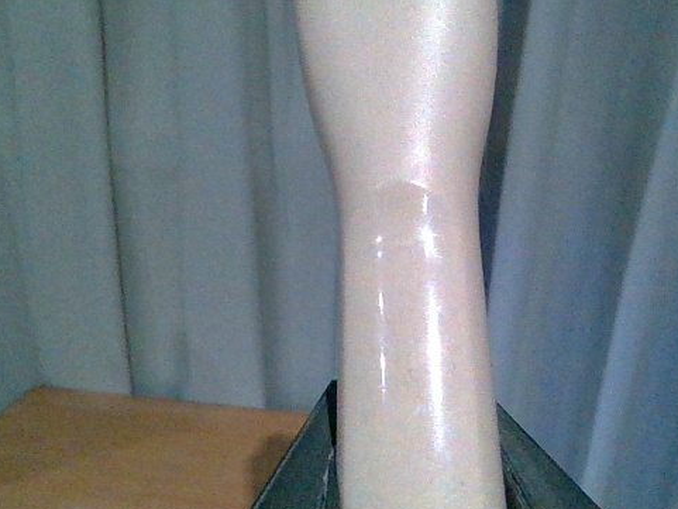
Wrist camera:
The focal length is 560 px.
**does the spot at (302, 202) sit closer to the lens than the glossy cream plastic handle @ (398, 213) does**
No

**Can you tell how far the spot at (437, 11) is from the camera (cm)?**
9.4

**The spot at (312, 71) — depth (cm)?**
10.1

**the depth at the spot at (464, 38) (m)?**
0.095

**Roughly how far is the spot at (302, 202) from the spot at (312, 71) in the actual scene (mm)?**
528

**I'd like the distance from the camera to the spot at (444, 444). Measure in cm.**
7.3

